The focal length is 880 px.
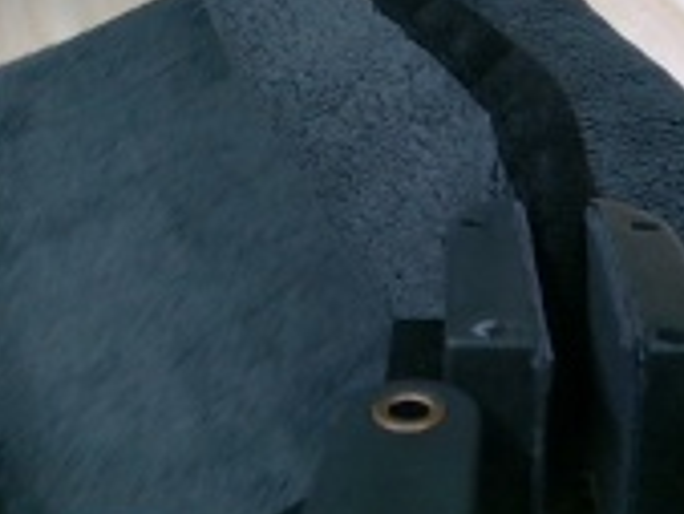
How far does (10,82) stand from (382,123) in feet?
0.534

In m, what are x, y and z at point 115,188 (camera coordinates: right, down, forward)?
(-0.053, -0.017, 0.220)

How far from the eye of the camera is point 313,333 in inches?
7.14

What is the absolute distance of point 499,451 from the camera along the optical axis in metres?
0.074

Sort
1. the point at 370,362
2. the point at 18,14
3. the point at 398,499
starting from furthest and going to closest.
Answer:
the point at 18,14 > the point at 370,362 > the point at 398,499

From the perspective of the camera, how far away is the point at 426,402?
0.070m

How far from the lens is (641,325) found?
7.1 cm

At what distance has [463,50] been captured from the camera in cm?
11.1

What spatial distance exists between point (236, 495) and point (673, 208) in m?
0.094

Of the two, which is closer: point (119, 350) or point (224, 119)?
point (119, 350)

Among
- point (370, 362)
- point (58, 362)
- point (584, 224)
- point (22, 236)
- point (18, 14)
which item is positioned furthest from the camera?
point (18, 14)

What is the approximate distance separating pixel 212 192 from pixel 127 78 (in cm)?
5.4

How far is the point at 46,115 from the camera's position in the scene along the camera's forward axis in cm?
24.3

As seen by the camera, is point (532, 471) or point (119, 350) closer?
point (532, 471)

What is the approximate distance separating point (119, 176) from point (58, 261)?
0.025 meters

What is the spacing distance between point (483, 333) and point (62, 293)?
0.495ft

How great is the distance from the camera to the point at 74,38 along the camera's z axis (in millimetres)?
264

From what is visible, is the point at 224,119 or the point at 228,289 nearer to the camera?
the point at 228,289

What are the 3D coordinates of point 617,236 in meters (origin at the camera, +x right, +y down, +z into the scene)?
(0.028, -0.002, 0.085)

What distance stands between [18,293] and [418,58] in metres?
0.129

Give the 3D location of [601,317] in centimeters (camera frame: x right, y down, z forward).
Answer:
(2.5, 0.6, 8.2)

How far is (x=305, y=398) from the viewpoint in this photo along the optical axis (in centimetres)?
17.4

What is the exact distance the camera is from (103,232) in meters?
0.213
